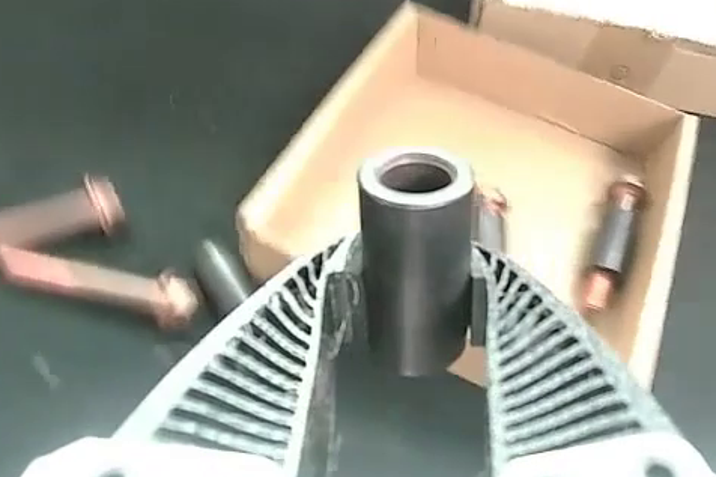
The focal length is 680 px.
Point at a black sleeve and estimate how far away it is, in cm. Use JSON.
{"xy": [417, 232], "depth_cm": 11.0}
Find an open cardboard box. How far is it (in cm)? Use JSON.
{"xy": [661, 226], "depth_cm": 28.9}
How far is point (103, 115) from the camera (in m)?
0.332
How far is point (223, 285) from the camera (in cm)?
27.1
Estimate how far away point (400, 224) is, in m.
0.110
